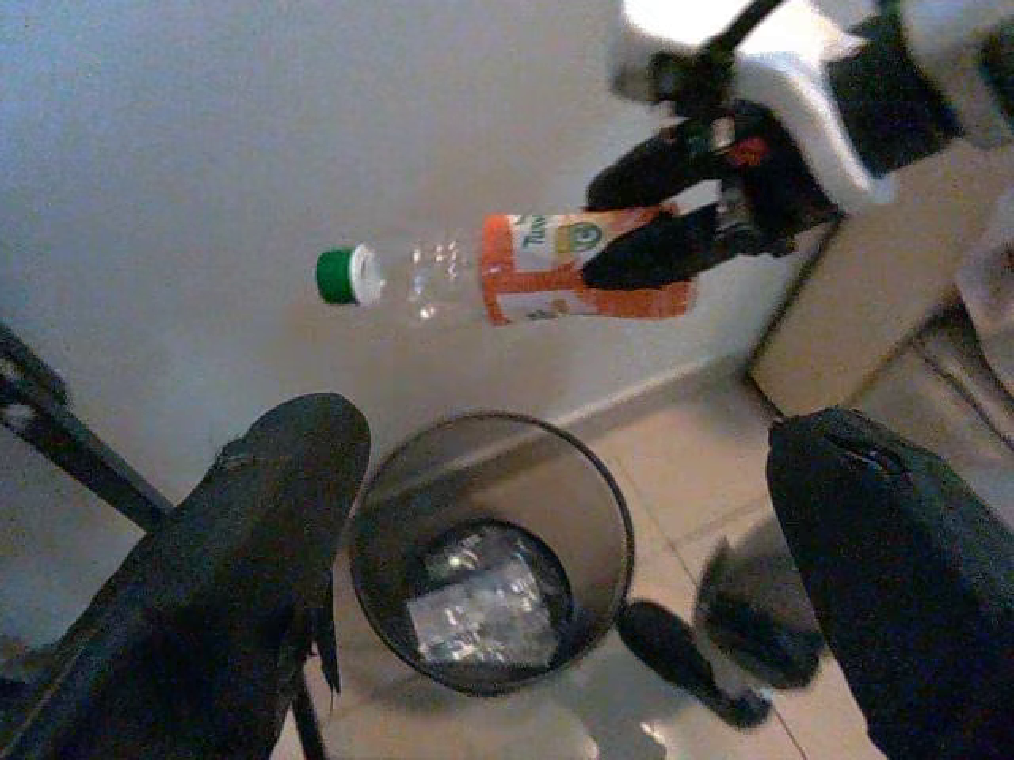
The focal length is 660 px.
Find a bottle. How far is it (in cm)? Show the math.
Location: (512, 277)
Edge pixels: (501, 215), (507, 323)
Apparent size = √((507 - 501)² + (323 - 215)²) = 108 px
Actual size ≈ 5.2 cm
Depth = focal length × actual size / apparent size = 660 × 5.2 / 108 = 31.8 cm
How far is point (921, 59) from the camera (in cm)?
17.8
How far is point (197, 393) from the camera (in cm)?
51.4
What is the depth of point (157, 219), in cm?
38.9
